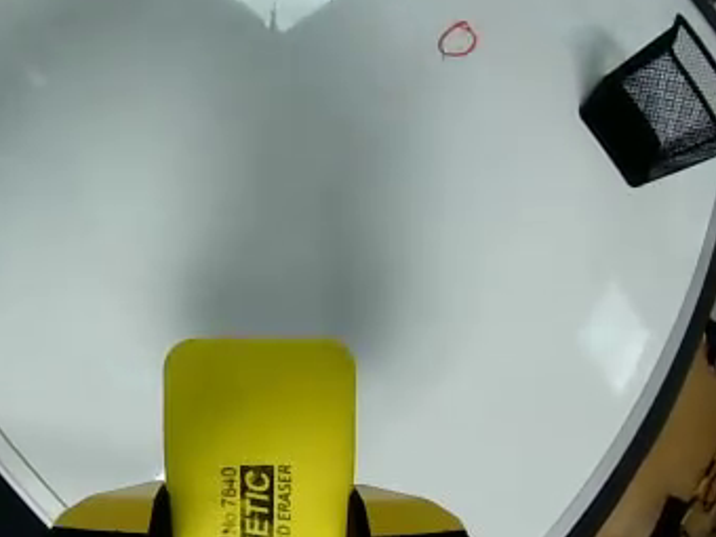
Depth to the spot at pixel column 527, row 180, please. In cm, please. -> The spot at pixel column 527, row 180 is at a depth of 25.3 cm.
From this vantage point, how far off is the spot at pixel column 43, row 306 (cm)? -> The scene depth at the spot at pixel column 43, row 306 is 17.1 cm.
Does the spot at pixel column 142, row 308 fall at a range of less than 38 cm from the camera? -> yes
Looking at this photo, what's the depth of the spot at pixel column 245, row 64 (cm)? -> The estimated depth of the spot at pixel column 245, row 64 from the camera is 21.8 cm.
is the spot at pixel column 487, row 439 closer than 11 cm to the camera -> no
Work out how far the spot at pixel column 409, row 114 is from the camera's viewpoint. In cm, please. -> Relative to the camera, the spot at pixel column 409, row 114 sits at a depth of 23.8 cm.
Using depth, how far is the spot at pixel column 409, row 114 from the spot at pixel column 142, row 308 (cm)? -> Straight-line distance, the spot at pixel column 409, row 114 to the spot at pixel column 142, row 308: 17.3 cm.
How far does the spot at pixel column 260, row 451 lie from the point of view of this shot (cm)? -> In camera coordinates, the spot at pixel column 260, row 451 has a depth of 9.3 cm.
